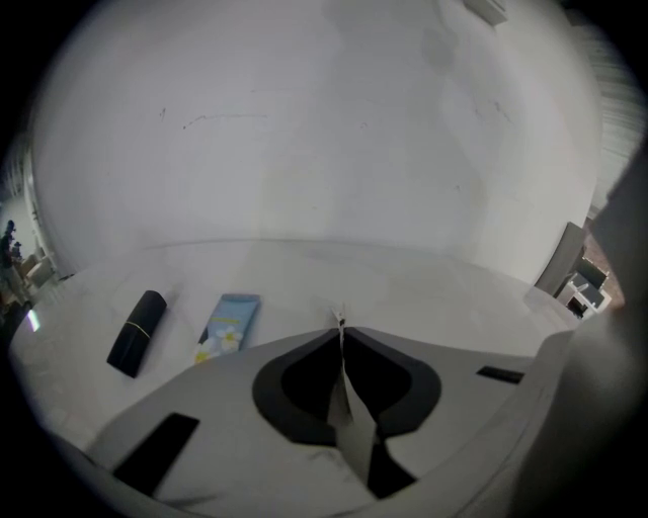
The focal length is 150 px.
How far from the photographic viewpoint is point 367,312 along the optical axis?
130 millimetres

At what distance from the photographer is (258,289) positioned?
0.439 ft

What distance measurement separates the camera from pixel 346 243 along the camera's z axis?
0.756ft

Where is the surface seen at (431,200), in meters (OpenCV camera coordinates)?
(0.156, -0.086, 0.206)

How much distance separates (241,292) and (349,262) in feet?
0.415

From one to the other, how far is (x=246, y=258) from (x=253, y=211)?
0.068 m

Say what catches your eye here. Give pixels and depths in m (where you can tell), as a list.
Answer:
- black lipstick (137, 331)
- light blue tube (230, 327): 0.090 m
- thin dark stick (342, 322): 0.119 m

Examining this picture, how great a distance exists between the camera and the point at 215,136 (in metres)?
0.137

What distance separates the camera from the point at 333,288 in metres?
0.149

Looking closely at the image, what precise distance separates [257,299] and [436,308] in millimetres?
181

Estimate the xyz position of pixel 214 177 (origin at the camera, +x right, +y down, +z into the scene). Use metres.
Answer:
(-0.158, -0.105, 0.162)

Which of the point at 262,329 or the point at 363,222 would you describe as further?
the point at 363,222

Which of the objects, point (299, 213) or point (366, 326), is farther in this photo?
point (299, 213)

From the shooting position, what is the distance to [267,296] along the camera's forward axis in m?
0.129

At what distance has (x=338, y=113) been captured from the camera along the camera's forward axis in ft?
0.475

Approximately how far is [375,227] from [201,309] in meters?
0.230

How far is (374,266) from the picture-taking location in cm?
19.0

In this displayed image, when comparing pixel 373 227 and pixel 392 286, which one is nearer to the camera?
pixel 392 286
